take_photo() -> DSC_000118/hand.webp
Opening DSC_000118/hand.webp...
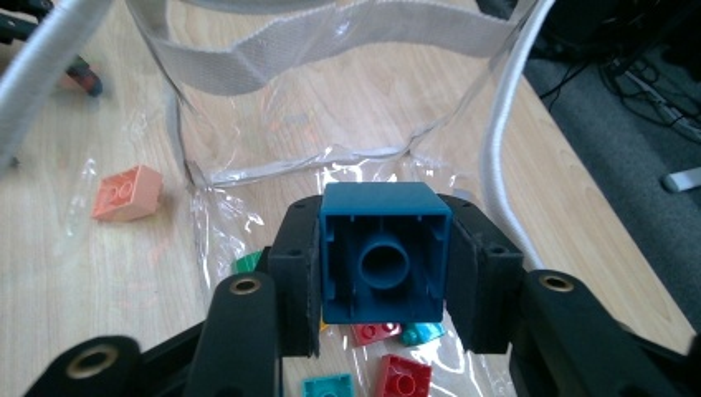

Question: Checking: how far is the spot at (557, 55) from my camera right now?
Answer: 1474 millimeters

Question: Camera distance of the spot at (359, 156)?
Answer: 332 millimeters

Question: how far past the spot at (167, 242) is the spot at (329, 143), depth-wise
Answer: 65 millimeters

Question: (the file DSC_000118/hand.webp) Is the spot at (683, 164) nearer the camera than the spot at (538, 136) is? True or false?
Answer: False

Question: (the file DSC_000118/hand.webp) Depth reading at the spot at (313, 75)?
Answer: 366 millimeters

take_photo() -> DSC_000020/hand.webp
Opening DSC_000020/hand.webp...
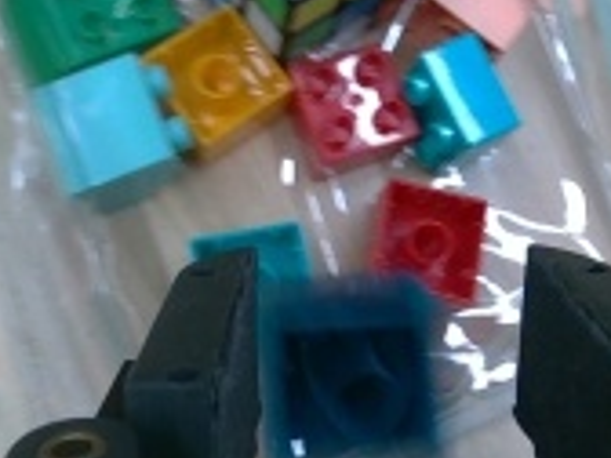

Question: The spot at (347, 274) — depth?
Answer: 246 millimeters

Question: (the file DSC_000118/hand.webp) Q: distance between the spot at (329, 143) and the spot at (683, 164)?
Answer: 1691 millimeters

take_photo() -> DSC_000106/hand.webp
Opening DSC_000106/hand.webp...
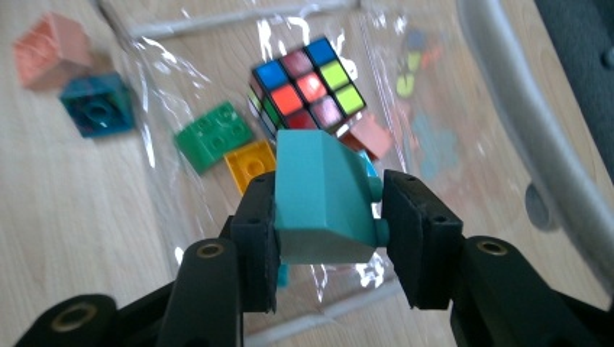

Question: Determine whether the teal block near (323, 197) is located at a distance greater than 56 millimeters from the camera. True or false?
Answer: True

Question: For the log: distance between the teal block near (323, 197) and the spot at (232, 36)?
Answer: 212 millimeters

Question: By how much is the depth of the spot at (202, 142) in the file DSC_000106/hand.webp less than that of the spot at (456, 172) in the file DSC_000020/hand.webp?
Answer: 42 millimeters

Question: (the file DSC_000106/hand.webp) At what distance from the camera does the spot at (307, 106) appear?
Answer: 195 millimeters

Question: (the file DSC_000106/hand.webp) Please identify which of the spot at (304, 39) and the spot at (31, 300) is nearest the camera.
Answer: The spot at (31, 300)

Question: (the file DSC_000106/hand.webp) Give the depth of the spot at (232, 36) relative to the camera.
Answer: 249 millimeters

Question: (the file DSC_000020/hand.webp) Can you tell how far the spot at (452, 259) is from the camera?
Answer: 231 millimeters

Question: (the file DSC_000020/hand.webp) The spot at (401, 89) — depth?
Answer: 239 millimeters

